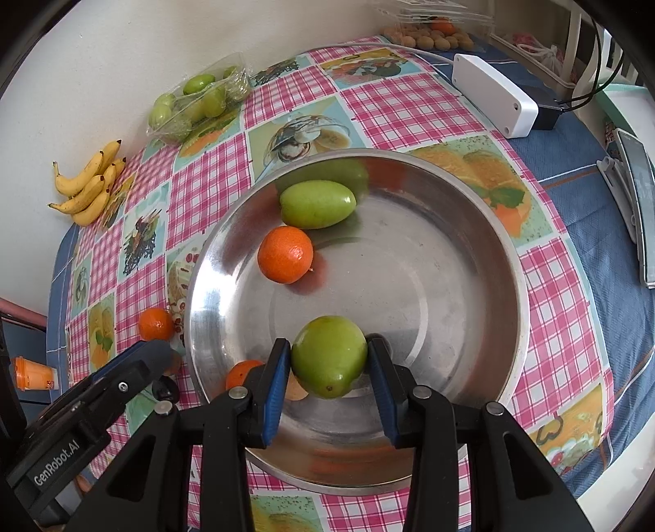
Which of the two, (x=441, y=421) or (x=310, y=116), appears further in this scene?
(x=310, y=116)

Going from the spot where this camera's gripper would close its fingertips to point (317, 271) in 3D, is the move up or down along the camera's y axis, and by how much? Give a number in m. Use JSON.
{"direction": "up", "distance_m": 0.044}

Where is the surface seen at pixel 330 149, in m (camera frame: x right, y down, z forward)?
(0.004, -0.127, 0.220)

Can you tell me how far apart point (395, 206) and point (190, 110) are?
0.331m

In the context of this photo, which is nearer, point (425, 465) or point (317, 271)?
point (425, 465)

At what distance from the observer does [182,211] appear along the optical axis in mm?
257

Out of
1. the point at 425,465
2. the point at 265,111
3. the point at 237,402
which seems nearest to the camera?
the point at 425,465

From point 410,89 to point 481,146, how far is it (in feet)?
0.376

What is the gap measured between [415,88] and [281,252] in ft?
0.826

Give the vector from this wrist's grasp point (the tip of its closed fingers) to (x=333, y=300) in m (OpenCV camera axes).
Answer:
(0.004, -0.023, 0.050)

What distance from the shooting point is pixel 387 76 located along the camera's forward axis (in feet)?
0.753

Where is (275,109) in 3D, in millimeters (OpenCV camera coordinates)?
(-64, -217, 259)

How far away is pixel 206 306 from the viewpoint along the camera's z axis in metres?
0.183

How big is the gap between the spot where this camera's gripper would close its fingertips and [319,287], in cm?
6.5

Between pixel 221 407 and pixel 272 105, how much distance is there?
0.334 m

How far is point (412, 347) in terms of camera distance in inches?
6.15

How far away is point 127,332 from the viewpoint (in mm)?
237

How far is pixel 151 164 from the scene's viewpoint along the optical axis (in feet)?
1.092

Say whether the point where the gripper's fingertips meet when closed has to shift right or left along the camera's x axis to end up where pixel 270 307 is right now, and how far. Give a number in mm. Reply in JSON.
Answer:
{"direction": "left", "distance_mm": 45}

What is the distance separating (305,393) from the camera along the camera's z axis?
0.499ft

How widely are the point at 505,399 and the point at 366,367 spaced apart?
8.4 centimetres

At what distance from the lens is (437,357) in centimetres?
14.9

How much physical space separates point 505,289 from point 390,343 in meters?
0.084

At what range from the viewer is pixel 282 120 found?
250 mm

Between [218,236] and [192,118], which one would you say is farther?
[192,118]

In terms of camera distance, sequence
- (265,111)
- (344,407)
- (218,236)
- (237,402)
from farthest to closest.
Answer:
1. (265,111)
2. (218,236)
3. (344,407)
4. (237,402)

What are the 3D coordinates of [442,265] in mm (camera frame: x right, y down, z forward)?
(81, -11, 163)
